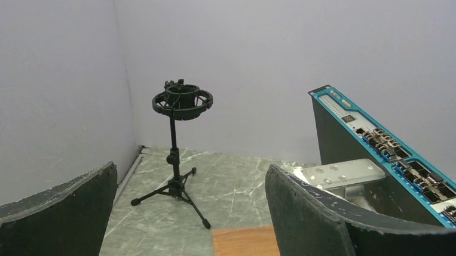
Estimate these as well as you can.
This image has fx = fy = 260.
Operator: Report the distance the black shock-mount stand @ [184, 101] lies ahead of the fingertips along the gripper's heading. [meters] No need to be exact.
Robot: About 0.21 meters, forward only.
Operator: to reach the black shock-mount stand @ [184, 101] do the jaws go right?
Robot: No
